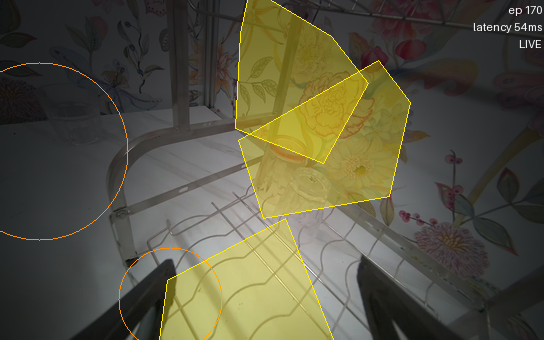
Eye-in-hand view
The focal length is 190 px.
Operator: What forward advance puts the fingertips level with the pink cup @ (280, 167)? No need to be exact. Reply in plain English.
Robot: The along-axis distance from the fingertips to the pink cup @ (280, 167) works out to 7 inches.
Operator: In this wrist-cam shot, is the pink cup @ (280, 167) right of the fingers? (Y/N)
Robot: Y
